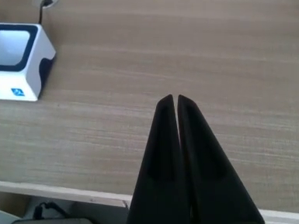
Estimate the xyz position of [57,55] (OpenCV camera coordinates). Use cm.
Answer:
(-17.7, -10.9, 48.4)

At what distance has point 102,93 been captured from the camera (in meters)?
0.43

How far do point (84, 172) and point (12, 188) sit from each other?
4.20 inches

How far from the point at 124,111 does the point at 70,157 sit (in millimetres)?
110

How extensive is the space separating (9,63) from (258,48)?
1.467ft

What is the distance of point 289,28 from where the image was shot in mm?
528

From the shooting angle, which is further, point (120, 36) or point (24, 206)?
point (24, 206)

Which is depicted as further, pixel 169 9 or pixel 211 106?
pixel 169 9

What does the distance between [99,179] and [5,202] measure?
794mm

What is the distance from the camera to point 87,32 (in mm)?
526

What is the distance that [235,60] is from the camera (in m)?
0.47

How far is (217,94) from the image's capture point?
0.43m

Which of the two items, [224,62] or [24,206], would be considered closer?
[224,62]

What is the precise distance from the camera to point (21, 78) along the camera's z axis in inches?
14.96

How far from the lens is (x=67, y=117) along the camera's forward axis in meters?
0.40

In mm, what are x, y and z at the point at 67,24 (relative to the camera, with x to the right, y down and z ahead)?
(-176, -188, 543)

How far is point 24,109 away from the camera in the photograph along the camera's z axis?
41.4cm
